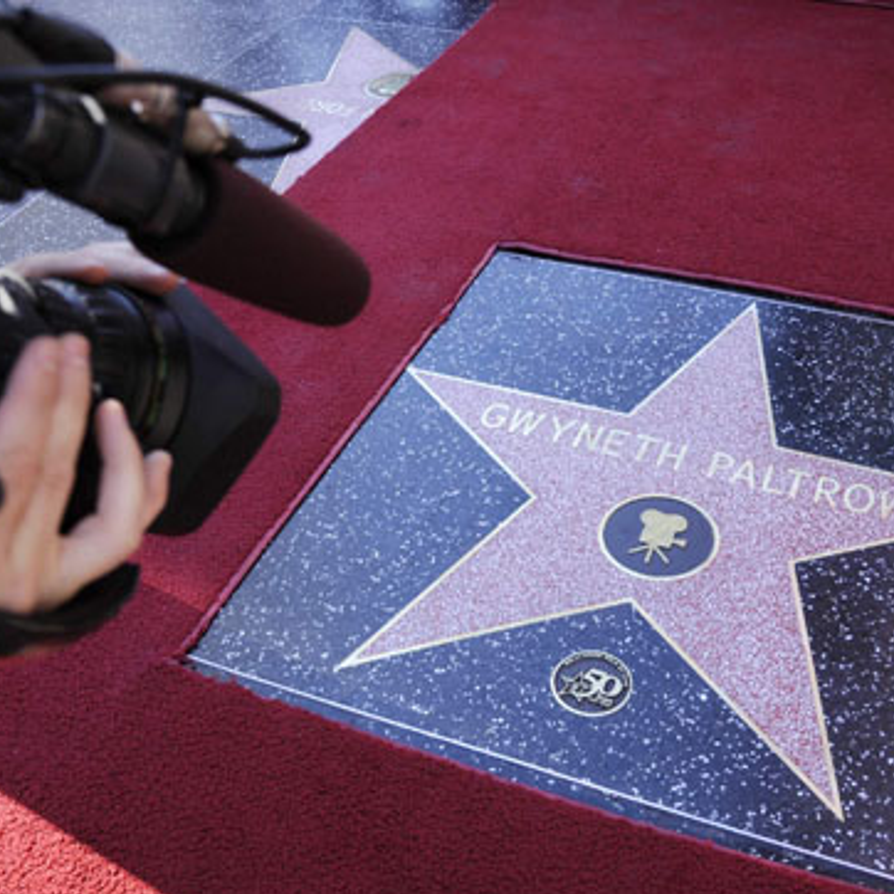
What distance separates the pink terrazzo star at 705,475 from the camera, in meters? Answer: The z-distance from the camera to the pink terrazzo star at 705,475 is 1.674 meters.
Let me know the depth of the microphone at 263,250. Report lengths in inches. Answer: The microphone at 263,250 has a depth from the camera of 34.3 inches.
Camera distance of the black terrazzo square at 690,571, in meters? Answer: Relative to the camera, the black terrazzo square at 690,571 sits at a depth of 1.557 meters.
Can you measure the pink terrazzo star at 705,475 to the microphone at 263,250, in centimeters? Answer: In the real scene, the pink terrazzo star at 705,475 and the microphone at 263,250 are separated by 91.9 centimeters, point to point.
